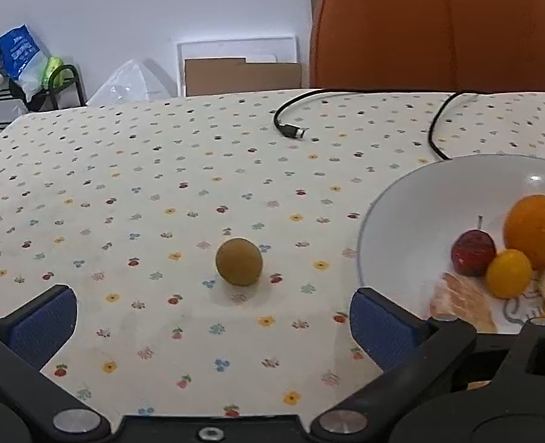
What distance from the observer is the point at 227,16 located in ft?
5.145

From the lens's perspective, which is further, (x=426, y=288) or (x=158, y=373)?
(x=426, y=288)

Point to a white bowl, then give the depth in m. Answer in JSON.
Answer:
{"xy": [399, 206], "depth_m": 0.244}

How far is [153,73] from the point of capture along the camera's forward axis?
1.721 m

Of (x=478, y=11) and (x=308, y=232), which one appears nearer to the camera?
(x=308, y=232)

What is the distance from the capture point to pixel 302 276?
251 mm

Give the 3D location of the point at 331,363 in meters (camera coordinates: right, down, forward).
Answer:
(0.028, 0.065, 0.201)

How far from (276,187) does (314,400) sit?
0.178 metres

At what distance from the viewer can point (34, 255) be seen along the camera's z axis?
0.912 feet

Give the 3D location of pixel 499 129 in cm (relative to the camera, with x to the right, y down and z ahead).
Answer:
(21.3, -8.0, 38.1)

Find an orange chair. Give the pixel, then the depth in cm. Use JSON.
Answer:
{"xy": [448, 24], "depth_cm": 59.5}

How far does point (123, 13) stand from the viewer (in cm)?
159.1

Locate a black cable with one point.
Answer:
(292, 132)

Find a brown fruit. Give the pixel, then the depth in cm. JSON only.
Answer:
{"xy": [239, 262], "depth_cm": 24.2}

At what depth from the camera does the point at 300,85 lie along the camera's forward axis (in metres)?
1.624

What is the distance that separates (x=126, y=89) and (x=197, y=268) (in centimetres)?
146.9

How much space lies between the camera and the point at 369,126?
40.7cm

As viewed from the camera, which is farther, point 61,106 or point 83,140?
point 61,106

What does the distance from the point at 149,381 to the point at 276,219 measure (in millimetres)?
138

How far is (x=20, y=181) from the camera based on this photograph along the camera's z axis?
1.211 feet

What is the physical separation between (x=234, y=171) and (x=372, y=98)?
0.197m
